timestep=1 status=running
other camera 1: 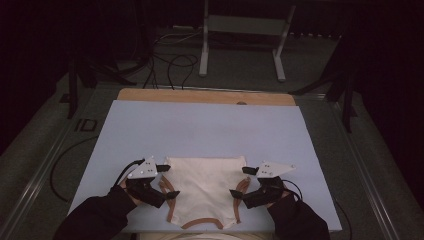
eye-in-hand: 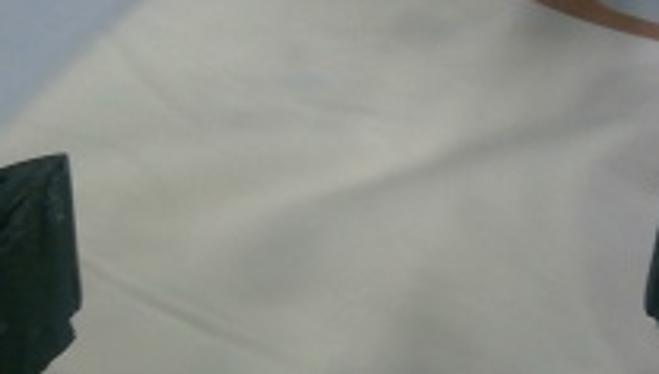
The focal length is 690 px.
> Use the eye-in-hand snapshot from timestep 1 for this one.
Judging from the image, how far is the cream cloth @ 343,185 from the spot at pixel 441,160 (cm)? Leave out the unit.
3.3
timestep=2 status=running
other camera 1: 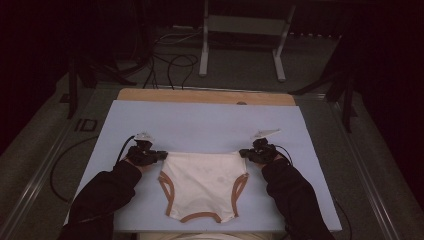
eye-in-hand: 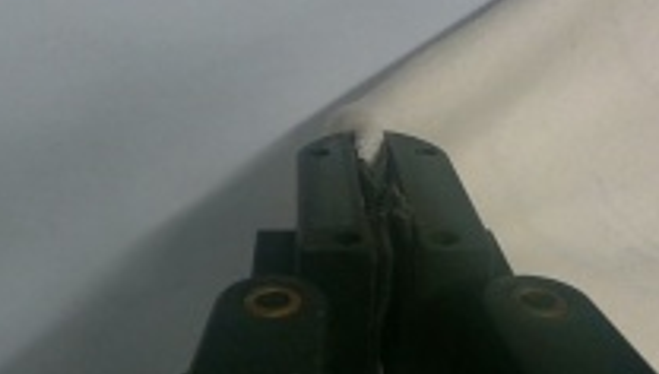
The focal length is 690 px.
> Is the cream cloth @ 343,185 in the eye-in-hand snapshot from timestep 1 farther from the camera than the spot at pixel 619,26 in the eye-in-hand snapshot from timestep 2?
yep
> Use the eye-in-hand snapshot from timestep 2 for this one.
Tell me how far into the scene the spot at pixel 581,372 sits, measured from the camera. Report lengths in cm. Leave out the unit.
6.5
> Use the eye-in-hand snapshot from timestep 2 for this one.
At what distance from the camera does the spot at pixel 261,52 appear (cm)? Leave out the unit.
13.6
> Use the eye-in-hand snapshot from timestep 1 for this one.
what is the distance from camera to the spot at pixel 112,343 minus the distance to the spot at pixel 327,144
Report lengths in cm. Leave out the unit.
-4.6
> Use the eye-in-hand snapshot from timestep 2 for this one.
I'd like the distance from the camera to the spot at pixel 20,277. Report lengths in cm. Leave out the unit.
10.6
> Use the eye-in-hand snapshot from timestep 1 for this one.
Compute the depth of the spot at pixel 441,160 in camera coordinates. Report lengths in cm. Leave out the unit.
21.6
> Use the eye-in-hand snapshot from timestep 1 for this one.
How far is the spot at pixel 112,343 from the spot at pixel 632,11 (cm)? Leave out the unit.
22.9
